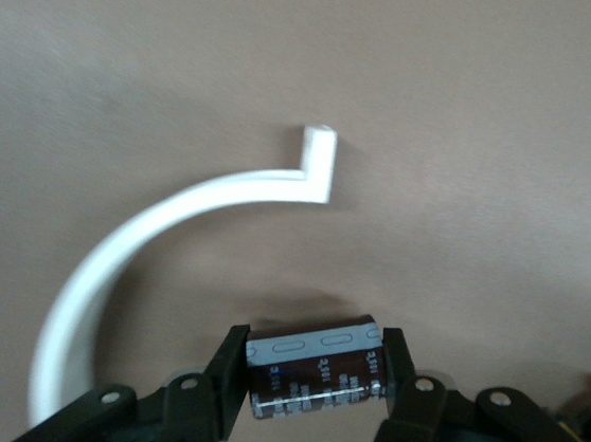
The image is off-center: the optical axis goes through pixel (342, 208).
Using the camera axes x right, y down, z forward, what are the x, y, z coordinates of the capacitor in m? [-0.009, 0.052, 0.132]
Please provide the camera-relative position of the white curved strip as an (x, y, z) triple in m, using the convention x right, y down, z forward. [-0.057, 0.005, 0.127]
